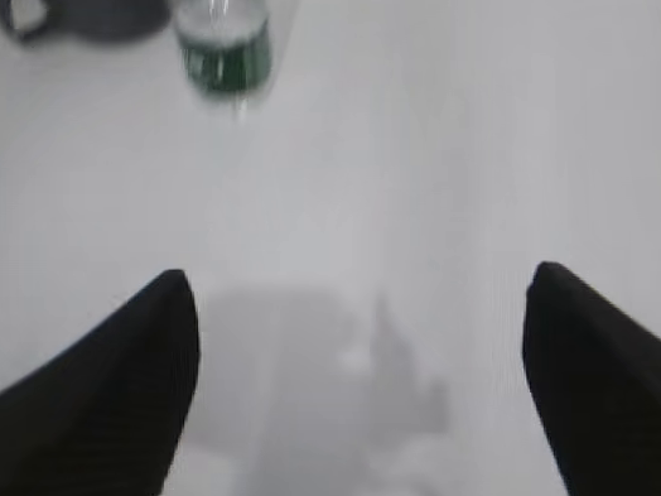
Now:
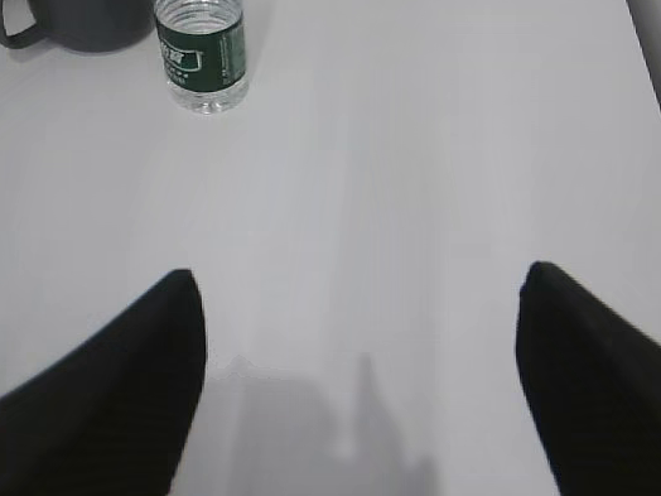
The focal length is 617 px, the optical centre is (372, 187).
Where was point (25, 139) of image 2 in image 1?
[40, 143]
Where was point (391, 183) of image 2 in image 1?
[422, 194]
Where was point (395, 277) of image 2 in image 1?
[426, 299]
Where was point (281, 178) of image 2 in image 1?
[307, 188]
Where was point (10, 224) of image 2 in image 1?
[28, 238]
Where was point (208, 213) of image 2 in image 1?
[232, 227]
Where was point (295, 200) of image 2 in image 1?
[322, 212]
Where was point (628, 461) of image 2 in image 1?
on the gripper
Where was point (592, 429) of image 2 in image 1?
on the gripper
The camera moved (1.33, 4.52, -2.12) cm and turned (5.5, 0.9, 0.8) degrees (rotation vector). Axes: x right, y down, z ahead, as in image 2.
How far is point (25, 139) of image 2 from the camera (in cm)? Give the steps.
In image 1: (40, 143)
Lens distortion: small
Corrected for the turn = (40, 143) rotated by (-5.5, -0.9, -0.8) degrees = (28, 207)
Shift in y = 207 − 139 = 68 px
Pixels from centre = 207 − 187 = 20 px
Depth = (focal length × move down − pixels from centre × move ahead) ÷ shift = (617 × 4.52 − 20 × (-2.12)) ÷ 68 = (2788.84 − (-42.4)) ÷ 68 = 2831.24 ÷ 68 = 41.6 cm
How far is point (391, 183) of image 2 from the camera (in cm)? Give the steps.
In image 1: (422, 194)
Lens distortion: small
Corrected for the turn = (422, 194) rotated by (-5.5, -0.9, -0.8) degrees = (413, 253)
Shift in y = 253 − 183 = 70 px
Pixels from centre = 253 − 187 = 66 px
Depth = (focal length × move down − pixels from centre × move ahead) ÷ shift = (617 × 4.52 − 66 × (-2.12)) ÷ 70 = (2788.84 − (-139.92)) ÷ 70 = 2928.76 ÷ 70 = 41.8 cm
